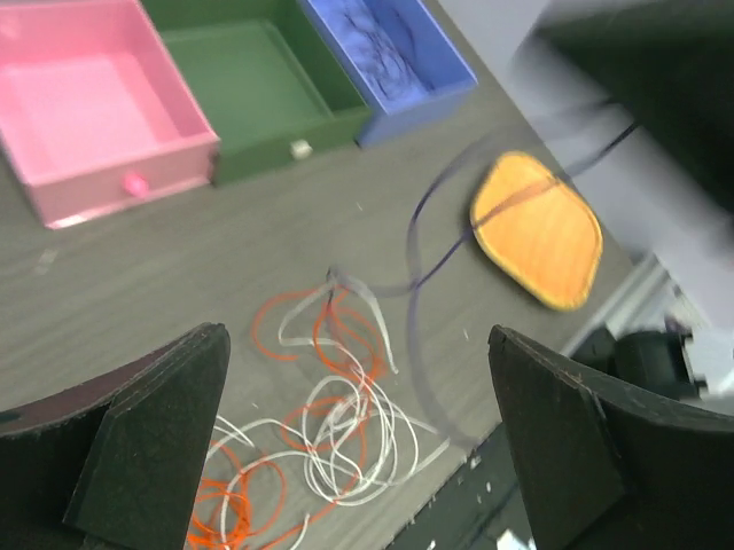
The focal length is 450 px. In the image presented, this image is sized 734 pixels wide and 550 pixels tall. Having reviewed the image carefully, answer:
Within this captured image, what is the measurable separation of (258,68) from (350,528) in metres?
0.506

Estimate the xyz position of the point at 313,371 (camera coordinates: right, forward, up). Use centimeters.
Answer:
(-5.3, 43.5, -9.1)

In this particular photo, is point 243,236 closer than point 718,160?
No

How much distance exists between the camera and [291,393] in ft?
1.376

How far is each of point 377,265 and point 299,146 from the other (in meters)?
0.153

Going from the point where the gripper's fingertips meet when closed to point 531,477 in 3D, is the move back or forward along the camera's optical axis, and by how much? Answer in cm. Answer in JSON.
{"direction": "back", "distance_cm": 3.7}

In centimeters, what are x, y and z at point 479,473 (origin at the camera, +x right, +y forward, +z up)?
(11.7, 46.7, -20.5)

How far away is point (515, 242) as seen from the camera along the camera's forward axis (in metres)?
0.600

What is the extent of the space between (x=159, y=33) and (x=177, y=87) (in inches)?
5.05

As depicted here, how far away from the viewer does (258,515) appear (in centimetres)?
37.3

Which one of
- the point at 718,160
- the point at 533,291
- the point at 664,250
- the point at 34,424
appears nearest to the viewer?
the point at 34,424

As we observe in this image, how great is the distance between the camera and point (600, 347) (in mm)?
595

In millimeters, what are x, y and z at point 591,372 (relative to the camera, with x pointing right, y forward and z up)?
(49, 98, -21)

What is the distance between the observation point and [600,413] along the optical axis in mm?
80

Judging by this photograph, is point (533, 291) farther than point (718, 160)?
Yes

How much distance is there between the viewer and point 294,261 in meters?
0.467

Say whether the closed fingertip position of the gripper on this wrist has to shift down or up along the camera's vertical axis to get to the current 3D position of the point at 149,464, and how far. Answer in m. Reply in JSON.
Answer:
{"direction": "down", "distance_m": 0.021}

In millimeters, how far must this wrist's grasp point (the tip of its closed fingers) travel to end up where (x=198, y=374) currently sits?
51

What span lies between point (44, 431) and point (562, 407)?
93 mm

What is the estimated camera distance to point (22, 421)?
6.9cm

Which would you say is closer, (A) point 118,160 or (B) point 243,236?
(A) point 118,160

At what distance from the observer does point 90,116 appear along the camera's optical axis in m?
0.428

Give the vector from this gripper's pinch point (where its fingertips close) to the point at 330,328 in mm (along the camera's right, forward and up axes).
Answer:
(-34, 308, -33)

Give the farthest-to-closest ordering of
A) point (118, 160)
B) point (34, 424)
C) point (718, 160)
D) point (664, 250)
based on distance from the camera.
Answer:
point (664, 250) > point (118, 160) > point (718, 160) > point (34, 424)

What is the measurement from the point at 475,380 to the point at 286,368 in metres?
0.216

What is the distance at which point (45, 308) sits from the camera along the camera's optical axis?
0.362m

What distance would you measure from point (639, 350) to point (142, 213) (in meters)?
0.505
